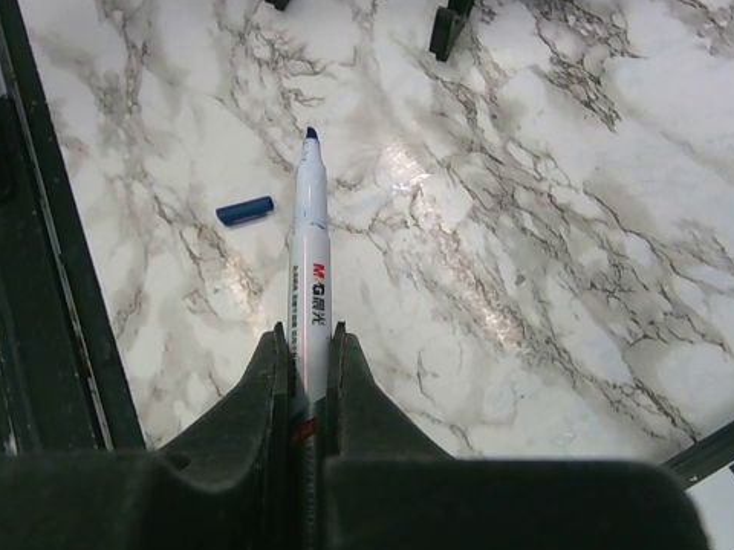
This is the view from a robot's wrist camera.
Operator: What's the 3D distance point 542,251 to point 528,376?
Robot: About 3.1 inches apart.
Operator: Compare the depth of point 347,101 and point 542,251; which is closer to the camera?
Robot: Point 542,251 is the nearer one.
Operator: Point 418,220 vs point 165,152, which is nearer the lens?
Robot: It's point 418,220.
